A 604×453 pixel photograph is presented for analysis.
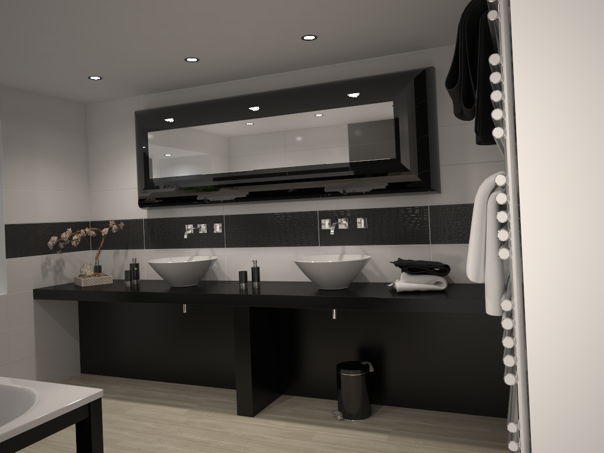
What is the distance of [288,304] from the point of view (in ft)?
11.4

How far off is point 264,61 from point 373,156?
3.57ft

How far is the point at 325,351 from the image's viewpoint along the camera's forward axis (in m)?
3.88

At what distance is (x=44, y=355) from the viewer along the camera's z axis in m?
4.49

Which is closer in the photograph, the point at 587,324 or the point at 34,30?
the point at 587,324

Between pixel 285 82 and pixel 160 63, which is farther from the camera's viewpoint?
pixel 285 82

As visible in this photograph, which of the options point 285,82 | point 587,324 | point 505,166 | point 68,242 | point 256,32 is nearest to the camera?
point 587,324

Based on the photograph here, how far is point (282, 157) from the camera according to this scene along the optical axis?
12.9 ft

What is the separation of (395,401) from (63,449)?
7.13ft

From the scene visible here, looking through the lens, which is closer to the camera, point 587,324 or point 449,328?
point 587,324

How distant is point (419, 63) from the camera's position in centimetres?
378

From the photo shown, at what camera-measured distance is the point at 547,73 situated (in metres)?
0.72

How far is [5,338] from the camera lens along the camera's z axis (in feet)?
13.7

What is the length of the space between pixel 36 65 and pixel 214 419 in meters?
2.80

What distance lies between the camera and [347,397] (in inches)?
136

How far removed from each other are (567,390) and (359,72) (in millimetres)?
3495

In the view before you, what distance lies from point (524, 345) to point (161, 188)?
149 inches

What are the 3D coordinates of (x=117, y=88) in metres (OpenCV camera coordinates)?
(-1.58, -1.04, 4.47)

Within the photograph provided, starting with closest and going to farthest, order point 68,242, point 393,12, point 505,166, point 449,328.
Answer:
1. point 505,166
2. point 393,12
3. point 449,328
4. point 68,242

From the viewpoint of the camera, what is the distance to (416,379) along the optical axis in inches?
142

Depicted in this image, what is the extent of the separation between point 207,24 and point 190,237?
2.04 meters

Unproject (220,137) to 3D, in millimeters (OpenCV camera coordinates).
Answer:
(-643, -572, 4142)

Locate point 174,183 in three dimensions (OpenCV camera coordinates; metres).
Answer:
(-1.05, -0.21, 4.33)
